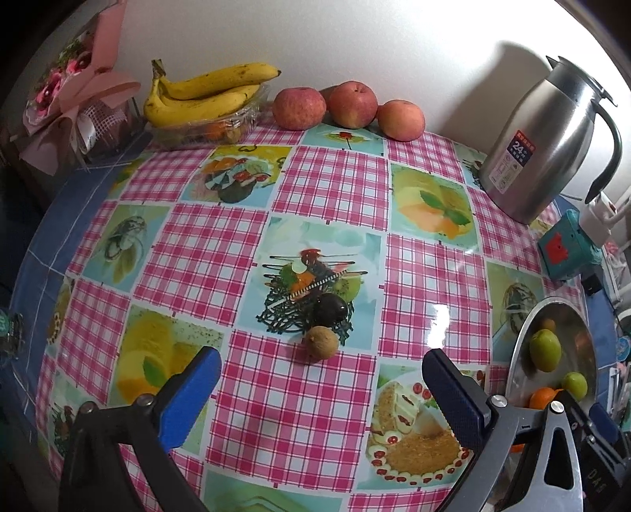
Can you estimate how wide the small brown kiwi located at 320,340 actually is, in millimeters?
About 26 millimeters
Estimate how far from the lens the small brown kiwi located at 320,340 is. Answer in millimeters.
About 173 millimeters
